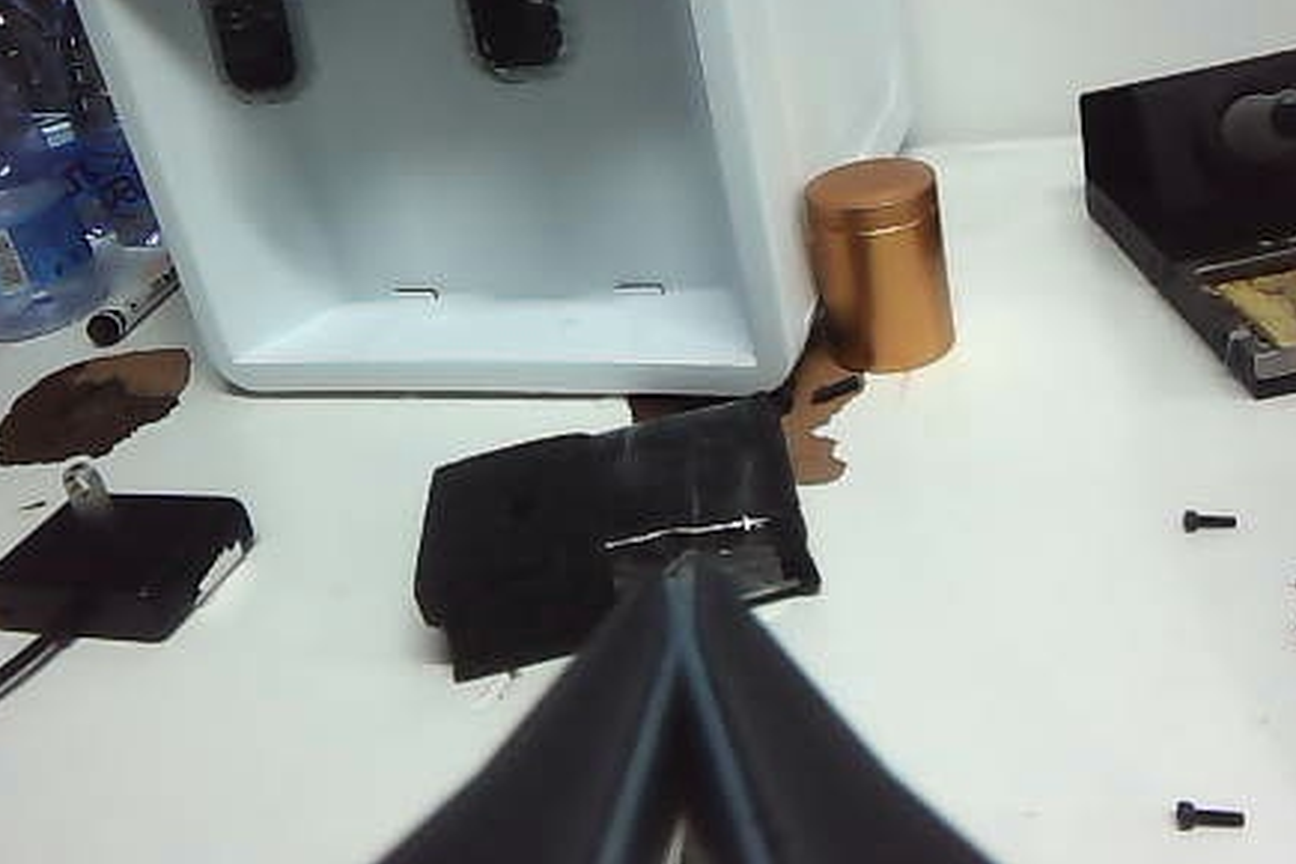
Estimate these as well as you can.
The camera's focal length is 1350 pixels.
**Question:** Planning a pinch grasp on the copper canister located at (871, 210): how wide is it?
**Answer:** Approx. 4.3 centimeters

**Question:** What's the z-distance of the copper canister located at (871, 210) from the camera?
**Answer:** Approx. 44.8 centimeters

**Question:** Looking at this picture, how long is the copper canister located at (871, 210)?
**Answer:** Approx. 7.2 centimeters

